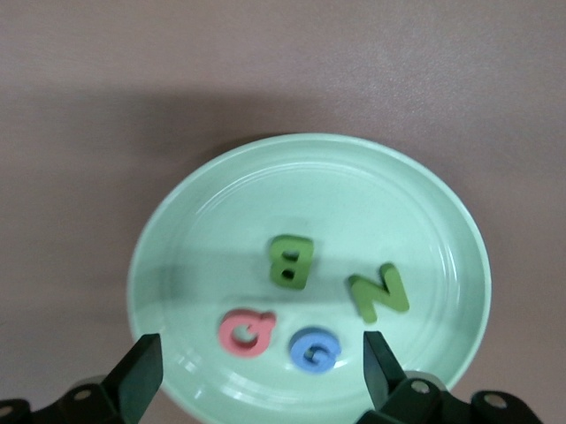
1. wrist camera: gripper needs up or down to point at the mint green plate at (372, 208)?
Up.
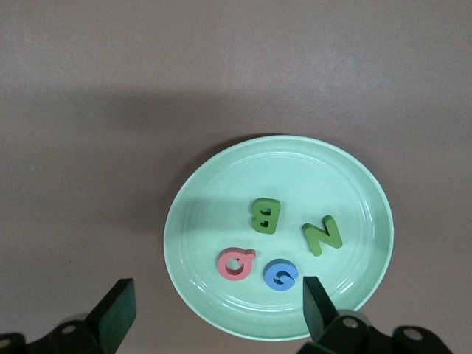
2. wrist camera: gripper needs up or down to point at the mint green plate at (317, 181)?
Up.
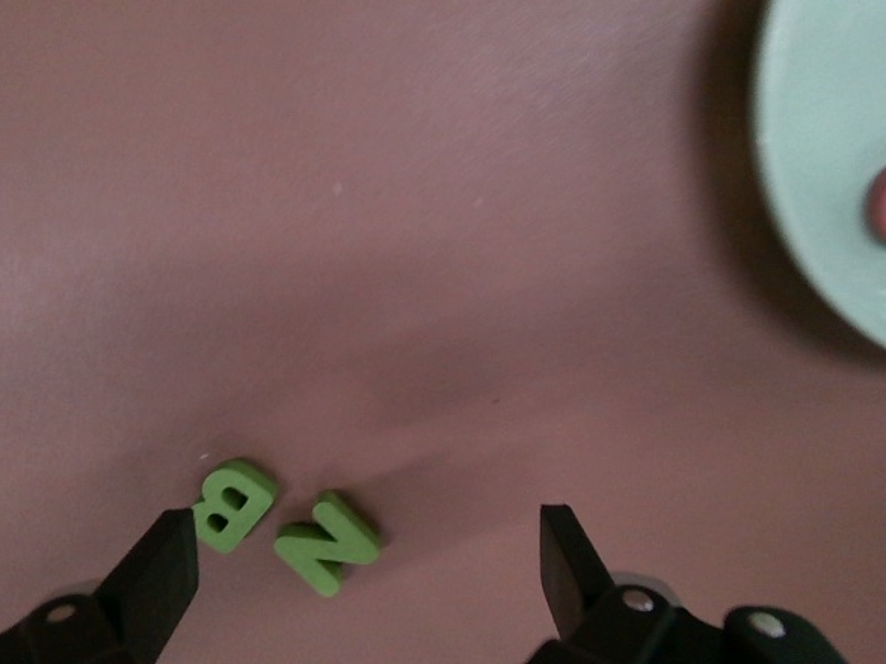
3. wrist camera: gripper needs up or down to point at the mint green plate at (820, 74)?
Up.
